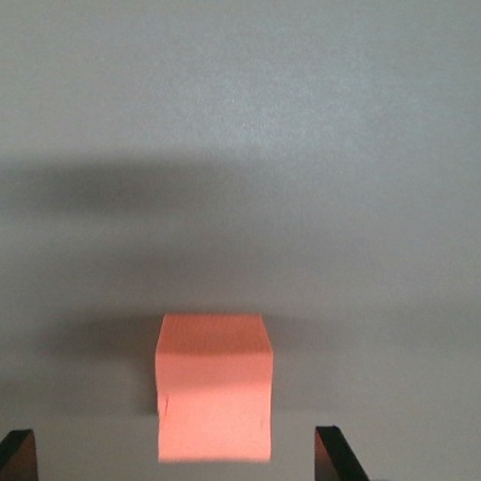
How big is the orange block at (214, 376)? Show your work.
Real size ≈ 8.2 cm
Endpoints: (214, 315), (214, 459)
Size in pixels = 459 - 315 = 144 px
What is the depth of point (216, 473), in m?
0.319
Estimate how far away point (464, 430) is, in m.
0.311
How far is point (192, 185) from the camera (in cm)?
27.4
